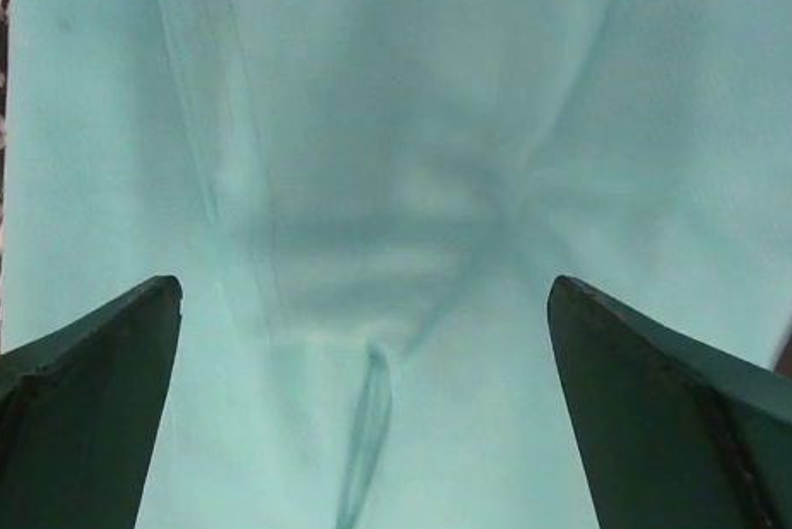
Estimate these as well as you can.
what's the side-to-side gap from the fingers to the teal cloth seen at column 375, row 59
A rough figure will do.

right 4 millimeters

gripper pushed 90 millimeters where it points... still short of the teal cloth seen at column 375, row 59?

no

